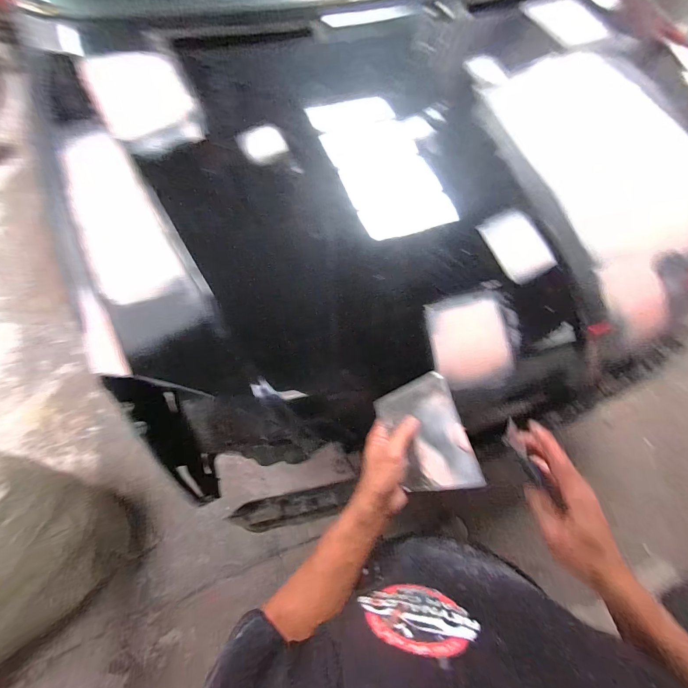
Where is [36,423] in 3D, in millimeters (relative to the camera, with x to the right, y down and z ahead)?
(-1443, 373, 1547)

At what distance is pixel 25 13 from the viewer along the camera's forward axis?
24.78 inches

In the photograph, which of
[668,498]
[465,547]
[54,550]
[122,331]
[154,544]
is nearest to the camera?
[465,547]

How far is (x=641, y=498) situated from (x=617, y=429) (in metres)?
0.29

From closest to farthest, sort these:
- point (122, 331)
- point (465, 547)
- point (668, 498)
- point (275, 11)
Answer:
point (465, 547), point (122, 331), point (275, 11), point (668, 498)

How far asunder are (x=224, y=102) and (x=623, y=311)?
766mm

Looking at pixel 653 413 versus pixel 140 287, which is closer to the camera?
pixel 140 287

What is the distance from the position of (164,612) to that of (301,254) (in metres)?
1.36

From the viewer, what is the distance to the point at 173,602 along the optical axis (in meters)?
1.16

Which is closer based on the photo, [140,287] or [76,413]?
[140,287]

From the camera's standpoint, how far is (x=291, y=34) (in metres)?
0.68

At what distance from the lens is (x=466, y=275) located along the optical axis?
0.51m

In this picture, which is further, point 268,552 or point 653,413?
point 653,413

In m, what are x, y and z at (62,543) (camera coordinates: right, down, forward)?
(-0.894, 0.633, 1.046)

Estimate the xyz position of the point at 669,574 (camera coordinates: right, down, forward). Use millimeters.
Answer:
(1216, 860, 1235)

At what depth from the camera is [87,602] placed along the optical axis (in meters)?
1.10

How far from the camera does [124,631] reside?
1117mm

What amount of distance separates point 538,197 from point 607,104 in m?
0.35

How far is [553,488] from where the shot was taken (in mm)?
345

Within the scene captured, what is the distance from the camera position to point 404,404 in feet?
1.45

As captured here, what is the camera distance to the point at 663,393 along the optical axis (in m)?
1.53

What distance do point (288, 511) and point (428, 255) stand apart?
23.31 inches

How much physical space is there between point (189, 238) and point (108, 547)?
120.6cm
